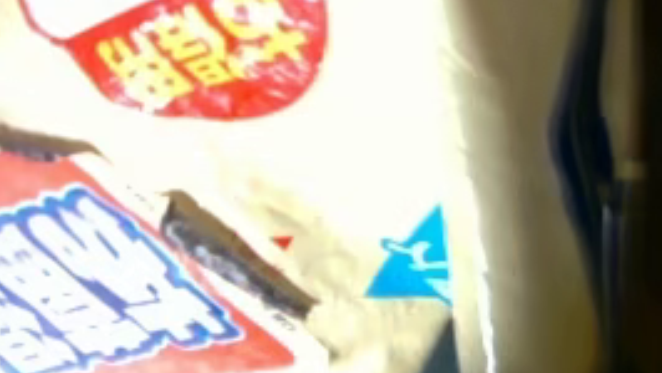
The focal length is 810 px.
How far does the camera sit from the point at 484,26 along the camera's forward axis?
7.0cm

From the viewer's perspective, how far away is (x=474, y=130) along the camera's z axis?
0.072m

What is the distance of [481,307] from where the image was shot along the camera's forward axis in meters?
0.073

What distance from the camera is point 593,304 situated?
0.076 metres

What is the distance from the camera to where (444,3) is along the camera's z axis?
0.069 m

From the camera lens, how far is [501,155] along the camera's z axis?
0.072m

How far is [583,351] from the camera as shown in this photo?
0.074 metres
